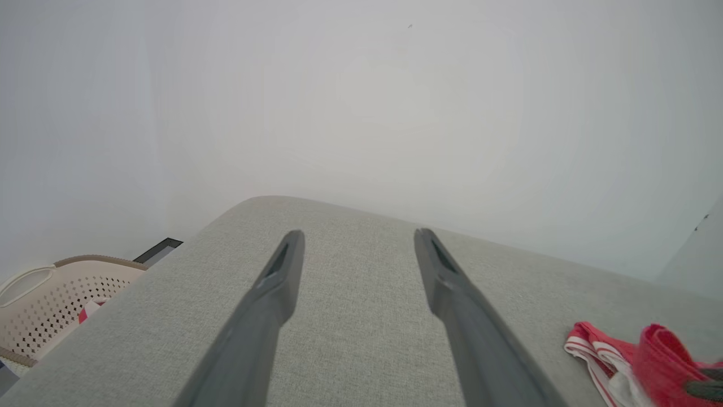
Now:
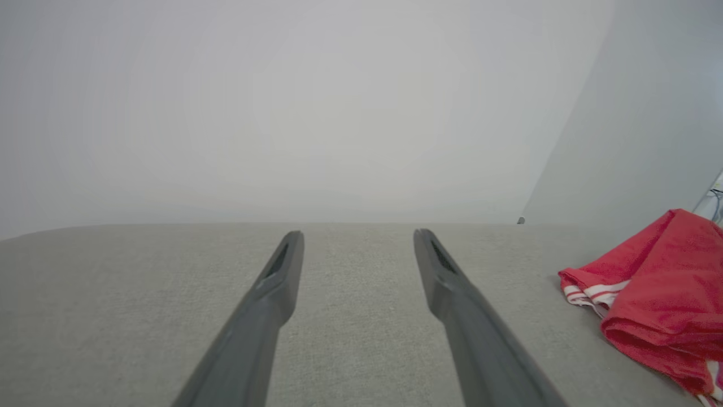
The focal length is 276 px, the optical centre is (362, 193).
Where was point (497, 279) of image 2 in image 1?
[614, 306]
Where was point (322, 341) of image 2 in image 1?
hidden
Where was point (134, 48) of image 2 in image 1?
[359, 91]
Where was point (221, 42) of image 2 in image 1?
[414, 91]
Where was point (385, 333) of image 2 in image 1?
[516, 307]
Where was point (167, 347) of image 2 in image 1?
[378, 270]
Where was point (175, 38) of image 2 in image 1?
[386, 87]
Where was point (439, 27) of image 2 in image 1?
[590, 90]
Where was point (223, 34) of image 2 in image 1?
[416, 86]
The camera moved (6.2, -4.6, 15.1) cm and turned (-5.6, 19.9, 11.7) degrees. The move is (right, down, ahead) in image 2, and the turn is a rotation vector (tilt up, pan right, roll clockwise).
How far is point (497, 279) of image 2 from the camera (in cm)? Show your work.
Match in image 1: (614, 306)
Lens distortion: too large to triangulate
Depth ~ 31.8 cm
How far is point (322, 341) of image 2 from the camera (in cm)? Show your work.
Match in image 1: hidden, so can't triangulate
Depth ~ 22.0 cm
